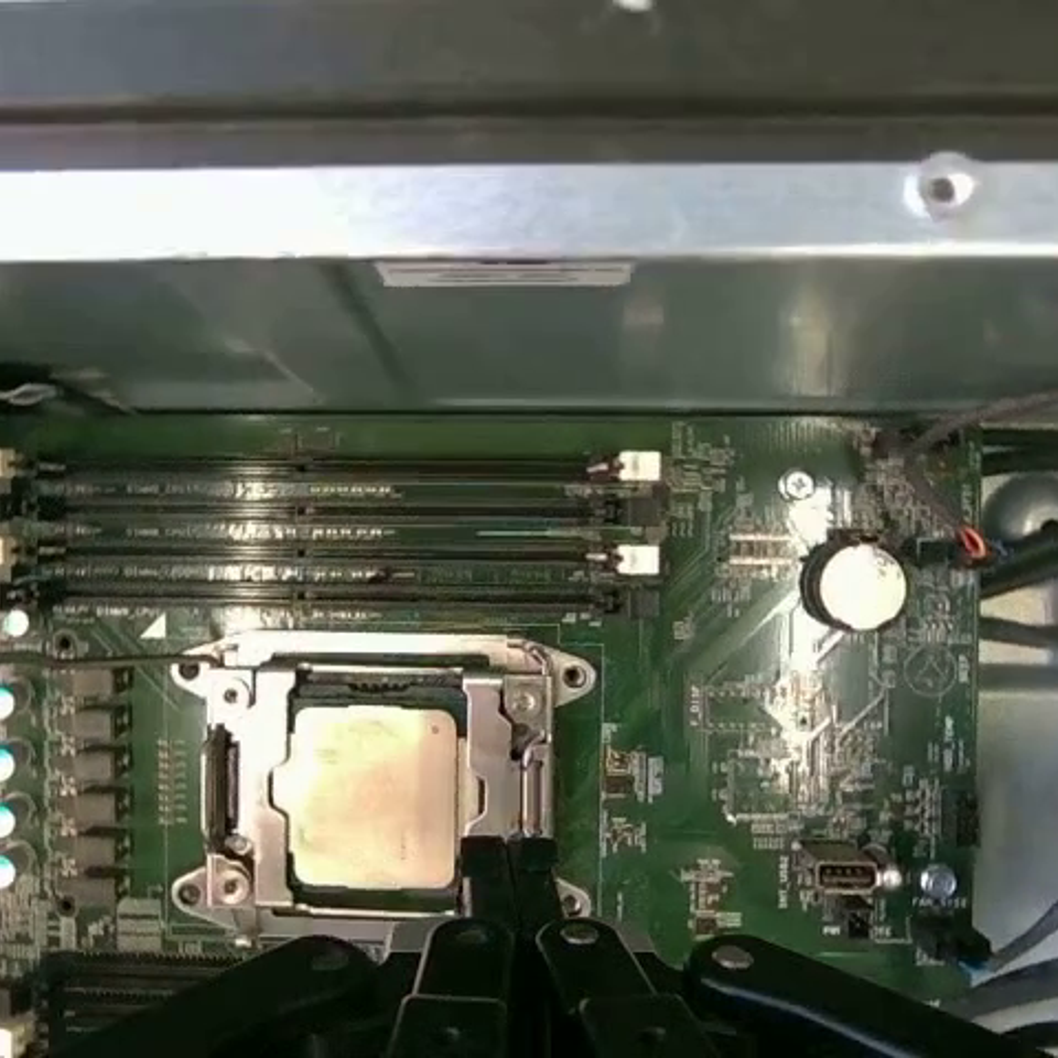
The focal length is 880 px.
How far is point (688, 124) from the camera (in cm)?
6.2
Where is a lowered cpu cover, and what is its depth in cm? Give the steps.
Position in the image: (250, 776)
Edges: (201, 786), (551, 794)
Span in pixels = √((551 − 201)² + (794 − 786)²) = 350 px
Real span ≈ 8.3 cm
Depth = focal length × real span / span in pixels = 880 × 8.3 / 350 = 20.9 cm
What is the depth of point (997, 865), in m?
0.220
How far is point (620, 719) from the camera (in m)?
0.211
